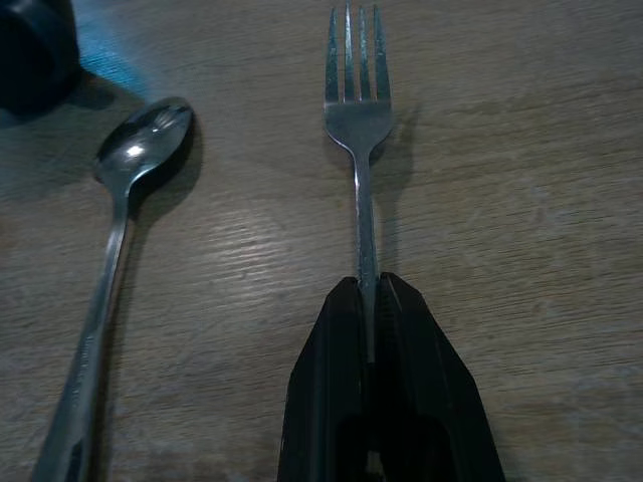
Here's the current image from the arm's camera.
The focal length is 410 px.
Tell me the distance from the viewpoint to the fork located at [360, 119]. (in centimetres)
It's roughly 13.2 cm from the lens.
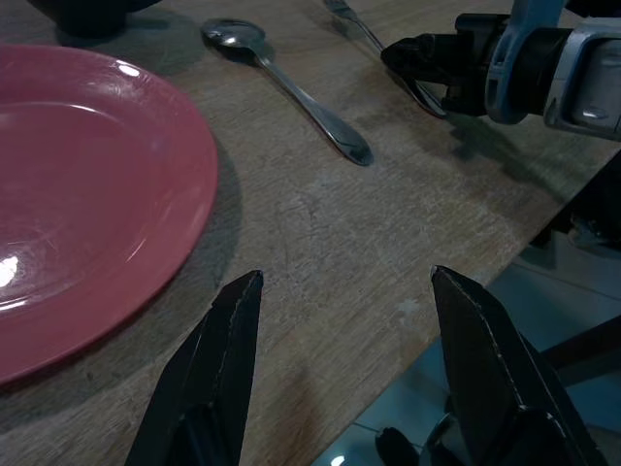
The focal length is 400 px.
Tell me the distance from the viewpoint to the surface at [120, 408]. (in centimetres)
It's roughly 15.5 cm from the lens.
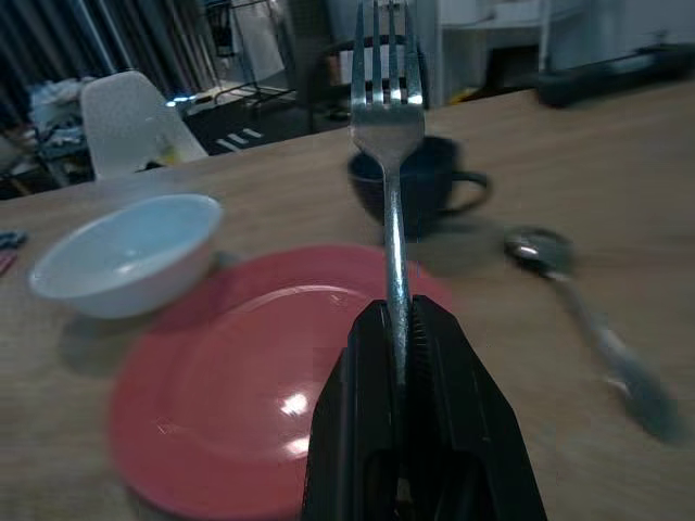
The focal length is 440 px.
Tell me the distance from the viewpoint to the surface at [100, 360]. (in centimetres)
It's roughly 28.4 cm from the lens.
